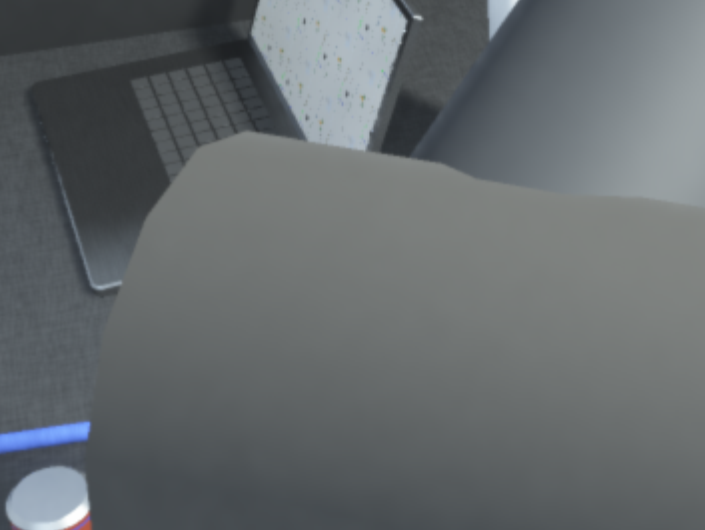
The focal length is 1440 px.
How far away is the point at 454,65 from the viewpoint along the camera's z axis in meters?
1.478

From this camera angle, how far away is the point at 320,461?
0.241 meters

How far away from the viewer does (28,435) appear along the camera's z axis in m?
1.101

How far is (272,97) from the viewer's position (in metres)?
1.431

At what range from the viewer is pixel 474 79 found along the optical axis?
1.013 ft

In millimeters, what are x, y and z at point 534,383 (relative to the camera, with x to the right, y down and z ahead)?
(30, 19, 232)

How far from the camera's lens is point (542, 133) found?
0.279m

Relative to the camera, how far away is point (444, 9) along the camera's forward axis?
5.129ft

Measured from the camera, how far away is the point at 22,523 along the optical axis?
0.880m

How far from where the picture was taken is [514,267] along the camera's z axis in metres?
0.244
